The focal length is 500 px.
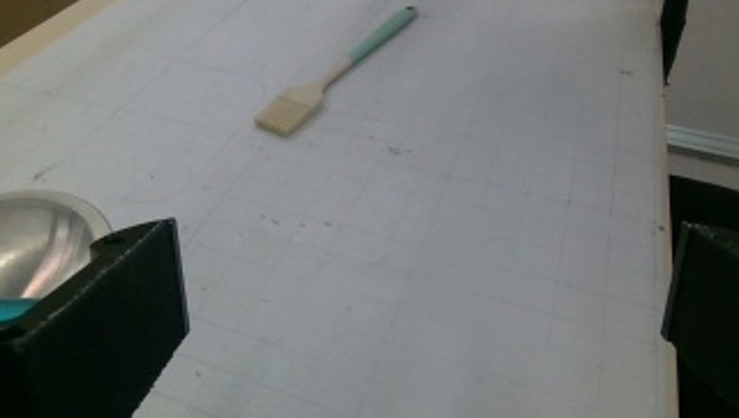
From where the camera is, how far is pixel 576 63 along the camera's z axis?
39.1cm

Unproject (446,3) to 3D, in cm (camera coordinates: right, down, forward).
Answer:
(7.2, -19.2, 46.8)

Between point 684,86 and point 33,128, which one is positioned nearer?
point 33,128

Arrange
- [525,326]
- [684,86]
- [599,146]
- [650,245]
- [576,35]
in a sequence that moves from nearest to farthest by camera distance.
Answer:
[525,326], [650,245], [599,146], [576,35], [684,86]

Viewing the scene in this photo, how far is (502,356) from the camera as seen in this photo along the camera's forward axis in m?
0.228

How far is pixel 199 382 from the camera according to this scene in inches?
8.89

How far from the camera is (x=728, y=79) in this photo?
1347 millimetres

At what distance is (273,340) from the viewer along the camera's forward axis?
238 millimetres

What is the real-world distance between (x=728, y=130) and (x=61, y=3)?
2114 mm

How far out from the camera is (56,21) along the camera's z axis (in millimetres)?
488

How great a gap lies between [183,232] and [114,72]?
20.2 cm

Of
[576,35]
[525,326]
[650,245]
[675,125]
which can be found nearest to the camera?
[525,326]

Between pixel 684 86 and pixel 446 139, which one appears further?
pixel 684 86

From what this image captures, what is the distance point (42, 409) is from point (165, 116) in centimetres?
33.8

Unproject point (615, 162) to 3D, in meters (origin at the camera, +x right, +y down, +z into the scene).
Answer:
(0.155, -0.029, 0.313)

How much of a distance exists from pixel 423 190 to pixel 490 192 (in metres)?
0.040

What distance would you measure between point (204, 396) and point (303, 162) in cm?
15.5

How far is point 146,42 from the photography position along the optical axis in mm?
442

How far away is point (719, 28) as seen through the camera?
126.1 cm

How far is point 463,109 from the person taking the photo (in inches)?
14.03

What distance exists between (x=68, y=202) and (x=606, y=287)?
31.2 centimetres

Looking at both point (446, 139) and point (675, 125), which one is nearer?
point (446, 139)

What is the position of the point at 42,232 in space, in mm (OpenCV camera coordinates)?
(-187, 13, 286)
